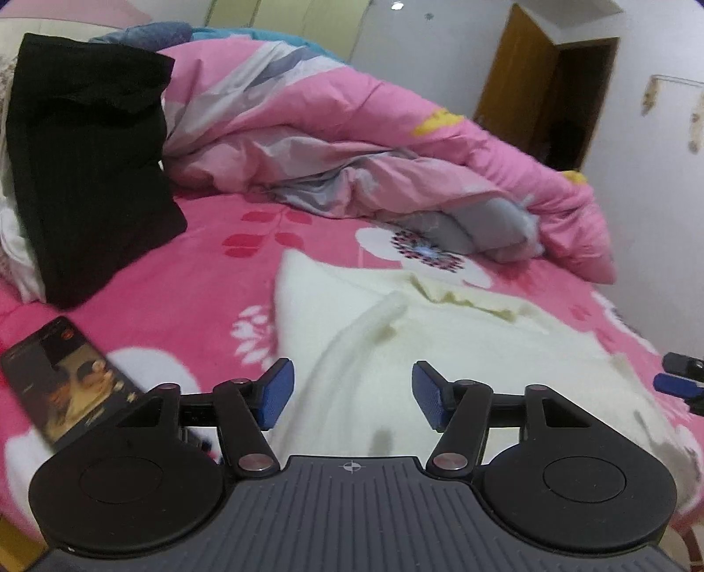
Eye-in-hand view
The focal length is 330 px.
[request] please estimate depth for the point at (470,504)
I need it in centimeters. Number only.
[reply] 4.8
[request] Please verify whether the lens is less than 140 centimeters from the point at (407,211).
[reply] Yep.
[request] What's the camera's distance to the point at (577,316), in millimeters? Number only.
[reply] 544
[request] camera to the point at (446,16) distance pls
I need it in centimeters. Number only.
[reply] 184.3
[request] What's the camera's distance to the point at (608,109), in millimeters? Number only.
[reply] 1407
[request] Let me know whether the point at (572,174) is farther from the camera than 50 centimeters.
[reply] Yep.
